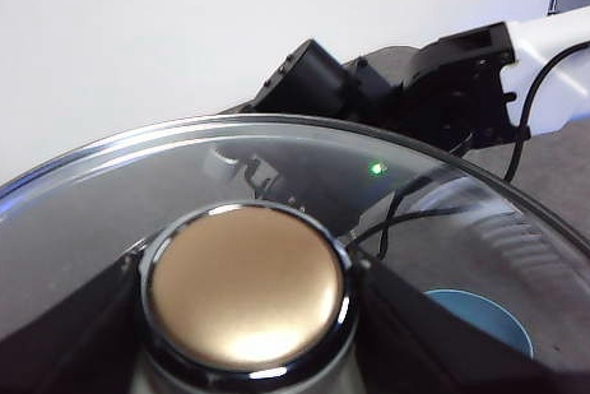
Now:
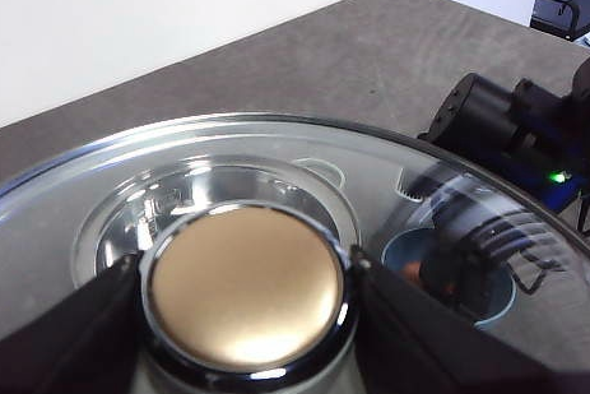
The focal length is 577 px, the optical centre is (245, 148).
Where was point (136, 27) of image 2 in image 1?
[148, 91]
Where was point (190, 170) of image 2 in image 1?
hidden
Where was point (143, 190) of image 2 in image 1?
hidden
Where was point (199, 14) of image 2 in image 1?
[209, 78]
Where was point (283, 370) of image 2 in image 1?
moved
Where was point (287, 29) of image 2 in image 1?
hidden
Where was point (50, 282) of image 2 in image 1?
hidden
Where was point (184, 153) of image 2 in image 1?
hidden
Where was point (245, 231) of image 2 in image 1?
moved
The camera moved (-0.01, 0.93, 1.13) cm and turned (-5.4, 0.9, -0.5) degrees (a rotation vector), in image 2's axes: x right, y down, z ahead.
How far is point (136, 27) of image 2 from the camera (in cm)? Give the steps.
Match in image 1: (148, 91)
Lens distortion: small
With the camera's turn undone = (148, 91) rotated by (5.4, -0.9, 0.5) degrees = (138, 34)
Disparity in y = 34 - 27 = 7 px, too small to triangulate
Depth by eye ≈ 94.4 cm
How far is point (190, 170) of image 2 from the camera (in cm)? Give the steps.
Match in image 1: hidden, so can't triangulate
Depth by eye ≈ 19.4 cm
